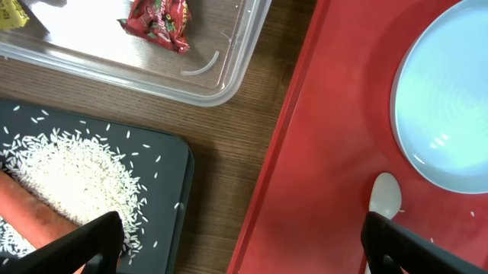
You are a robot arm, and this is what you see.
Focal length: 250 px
Q: The black tray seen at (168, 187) — how far ahead of the fingertips along the approach axis? No need to be exact.
A: 12 centimetres
Q: Measure how far the snack wrapper seen at (14, 18) is from the gripper's fingertips. No need to be exact.
A: 24 centimetres
Q: The gripper needs to line up with the black tray; what side-to-side move does that take? No need to be exact.
A: Left by 7 centimetres
